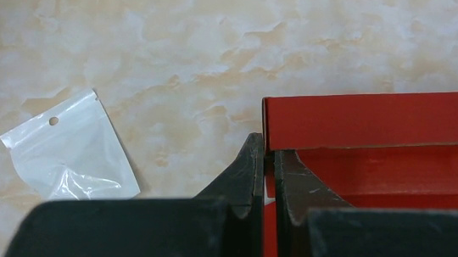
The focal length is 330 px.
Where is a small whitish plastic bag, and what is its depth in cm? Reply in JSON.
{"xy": [67, 153], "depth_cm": 20.0}
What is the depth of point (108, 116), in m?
0.209
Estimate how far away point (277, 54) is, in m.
0.219
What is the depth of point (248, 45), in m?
0.222
